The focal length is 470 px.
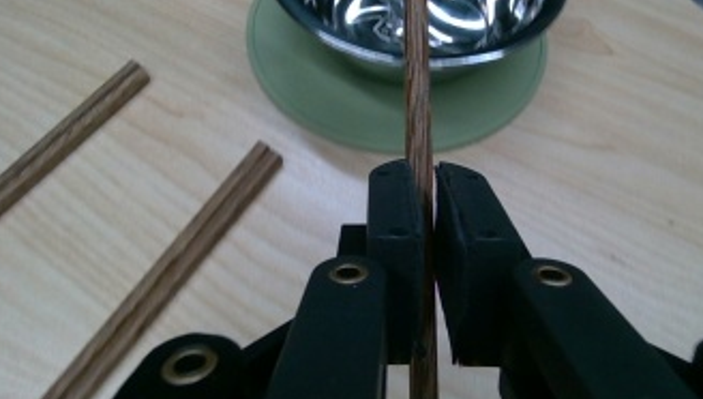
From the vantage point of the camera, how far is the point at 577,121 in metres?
0.225

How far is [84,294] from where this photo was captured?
192mm

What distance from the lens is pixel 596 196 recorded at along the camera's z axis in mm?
207

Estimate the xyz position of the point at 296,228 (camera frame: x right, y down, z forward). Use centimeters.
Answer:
(-2.3, 1.2, 20.3)

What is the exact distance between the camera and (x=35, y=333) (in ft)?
0.610

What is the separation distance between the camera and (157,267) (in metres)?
0.191

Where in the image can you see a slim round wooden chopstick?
(416, 58)

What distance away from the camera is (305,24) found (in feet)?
0.605

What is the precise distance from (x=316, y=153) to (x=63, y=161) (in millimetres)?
114

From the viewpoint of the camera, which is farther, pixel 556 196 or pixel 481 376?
pixel 556 196

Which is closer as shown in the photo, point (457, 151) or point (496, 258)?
point (496, 258)

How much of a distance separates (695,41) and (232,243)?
274 millimetres

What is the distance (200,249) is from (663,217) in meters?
0.203

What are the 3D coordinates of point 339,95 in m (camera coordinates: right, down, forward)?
(-0.005, -0.051, 0.228)

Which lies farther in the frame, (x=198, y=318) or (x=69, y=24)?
(x=69, y=24)

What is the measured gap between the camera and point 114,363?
0.590 ft

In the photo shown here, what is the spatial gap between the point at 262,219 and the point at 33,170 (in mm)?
103

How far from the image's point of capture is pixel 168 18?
0.259m
